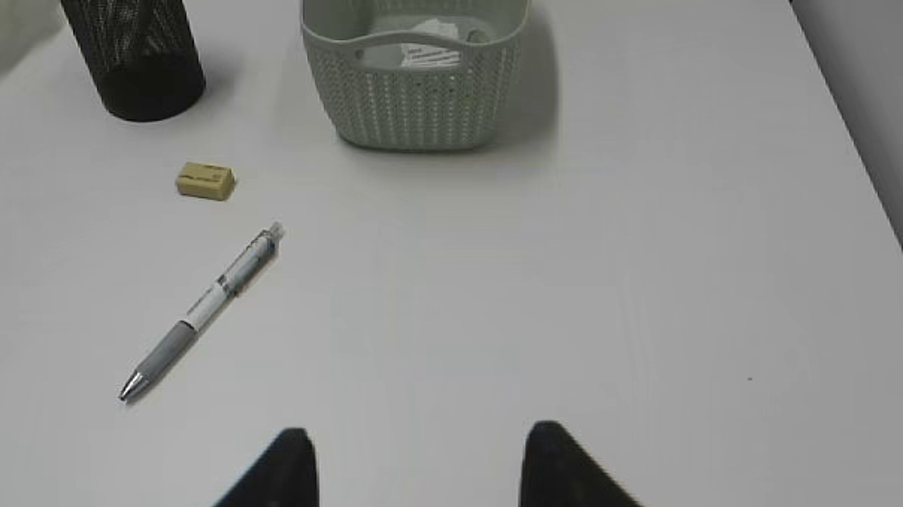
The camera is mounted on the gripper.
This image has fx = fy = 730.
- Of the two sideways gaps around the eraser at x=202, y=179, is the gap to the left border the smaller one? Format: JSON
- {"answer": "yes"}
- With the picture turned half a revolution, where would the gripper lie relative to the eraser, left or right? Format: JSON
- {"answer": "left"}
